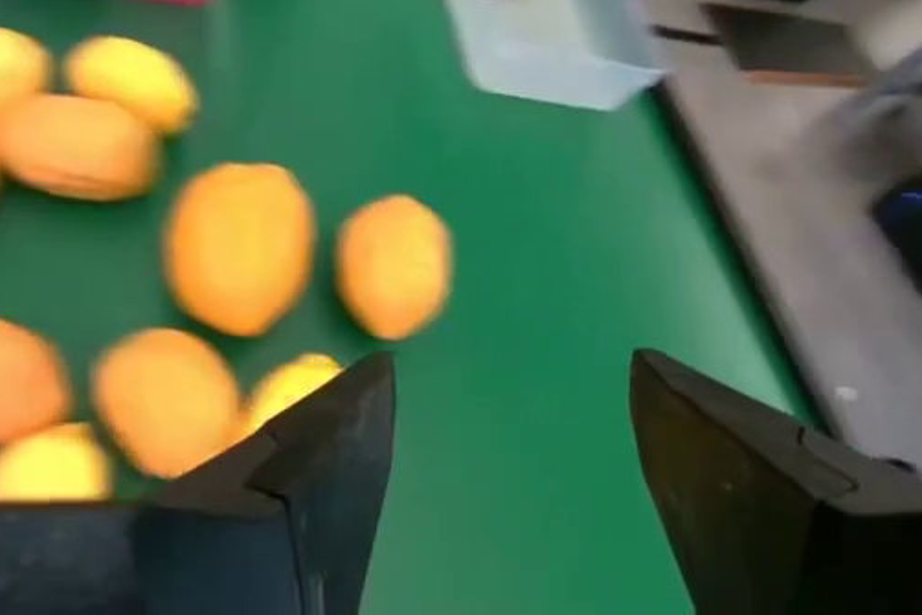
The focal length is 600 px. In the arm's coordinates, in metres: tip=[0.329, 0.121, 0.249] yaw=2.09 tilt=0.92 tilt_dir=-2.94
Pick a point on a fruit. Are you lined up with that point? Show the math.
Fruit: pixel (237, 241)
Spot straight below the gripper: (293, 536)
Gap right in the image ≈ -0.057 m
Gap up in the image ≈ 0.135 m
Image right, in the arm's axes = (cos(yaw), sin(yaw)) = (cos(2.09), sin(2.09)) = (-0.496, 0.868)
Image up, in the arm's axes = (-sin(yaw), cos(yaw)) = (-0.868, -0.496)
Move = gap right × image right + gap up × image up = -0.057 × (-0.496, 0.868) + 0.135 × (-0.868, -0.496) = (-0.089, -0.116) m
Goal = tip + move = (0.329, 0.121) + (-0.089, -0.116) = (0.240, 0.005) m
Length of the move = √((-0.089)² + (-0.116)²) = 0.146 m
Lined up (within 0.02 m)? 0.146 ≥ 0.02, so no
